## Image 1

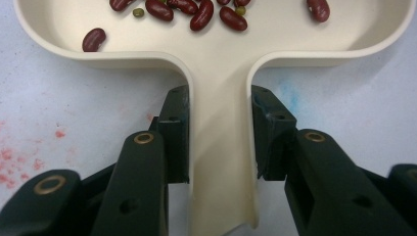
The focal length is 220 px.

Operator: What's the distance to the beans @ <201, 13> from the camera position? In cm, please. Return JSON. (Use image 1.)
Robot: {"answer_cm": 11.1}
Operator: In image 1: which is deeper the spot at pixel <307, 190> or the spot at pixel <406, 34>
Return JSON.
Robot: {"answer": "spot at pixel <406, 34>"}
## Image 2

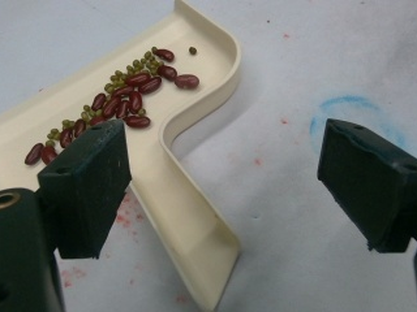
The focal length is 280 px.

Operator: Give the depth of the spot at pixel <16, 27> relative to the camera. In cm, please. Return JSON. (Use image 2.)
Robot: {"answer_cm": 25.9}
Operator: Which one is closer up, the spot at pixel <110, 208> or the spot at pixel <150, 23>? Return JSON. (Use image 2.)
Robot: {"answer": "spot at pixel <110, 208>"}
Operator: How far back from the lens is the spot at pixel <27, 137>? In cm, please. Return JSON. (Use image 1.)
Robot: {"answer_cm": 10.9}
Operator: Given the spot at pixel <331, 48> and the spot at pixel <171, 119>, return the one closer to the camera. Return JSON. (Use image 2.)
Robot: {"answer": "spot at pixel <171, 119>"}
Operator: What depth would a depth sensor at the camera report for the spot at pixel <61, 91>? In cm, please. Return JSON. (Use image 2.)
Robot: {"answer_cm": 20.4}
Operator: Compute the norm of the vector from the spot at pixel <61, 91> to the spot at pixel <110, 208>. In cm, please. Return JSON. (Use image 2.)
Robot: {"answer_cm": 15.1}
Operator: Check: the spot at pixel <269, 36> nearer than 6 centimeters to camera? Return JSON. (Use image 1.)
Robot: {"answer": false}
